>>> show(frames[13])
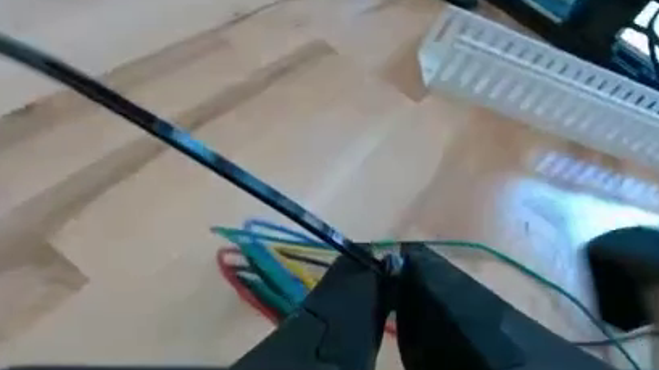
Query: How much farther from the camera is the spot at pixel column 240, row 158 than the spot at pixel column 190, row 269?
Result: 0.054 meters
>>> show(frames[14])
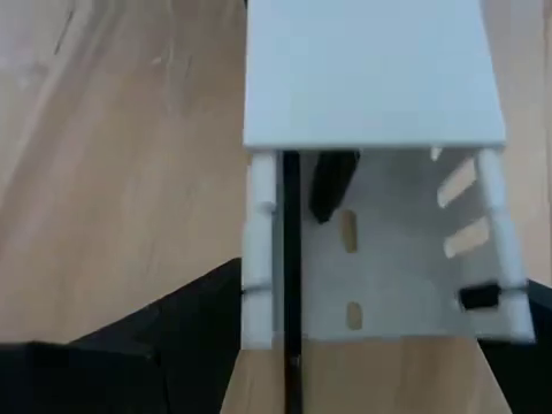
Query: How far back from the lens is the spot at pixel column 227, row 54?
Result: 0.136 meters
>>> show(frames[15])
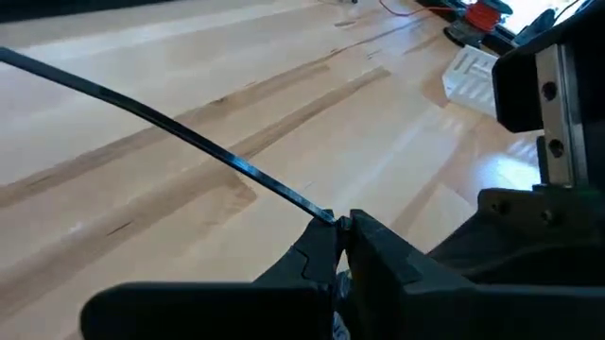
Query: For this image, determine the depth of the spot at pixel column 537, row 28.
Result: 0.474 meters
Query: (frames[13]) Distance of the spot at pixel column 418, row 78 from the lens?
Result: 0.405 meters
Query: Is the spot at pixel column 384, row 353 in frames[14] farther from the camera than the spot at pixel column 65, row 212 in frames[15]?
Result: no
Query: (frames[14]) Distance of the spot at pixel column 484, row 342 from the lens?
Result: 0.080 meters
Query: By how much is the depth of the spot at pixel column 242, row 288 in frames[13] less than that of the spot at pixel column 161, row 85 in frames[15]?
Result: 0.034 meters
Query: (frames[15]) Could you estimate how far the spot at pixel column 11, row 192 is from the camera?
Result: 0.164 meters
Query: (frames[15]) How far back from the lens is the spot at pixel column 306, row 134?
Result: 0.276 meters
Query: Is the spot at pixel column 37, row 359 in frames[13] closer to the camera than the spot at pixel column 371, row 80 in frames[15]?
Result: yes
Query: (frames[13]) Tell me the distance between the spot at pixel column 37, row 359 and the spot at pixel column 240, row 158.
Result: 0.132 meters
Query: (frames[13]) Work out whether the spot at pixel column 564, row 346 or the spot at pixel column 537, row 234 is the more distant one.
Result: the spot at pixel column 537, row 234
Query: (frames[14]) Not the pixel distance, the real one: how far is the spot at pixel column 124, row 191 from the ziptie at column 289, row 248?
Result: 0.057 meters
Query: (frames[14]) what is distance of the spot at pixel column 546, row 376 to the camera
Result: 0.060 meters
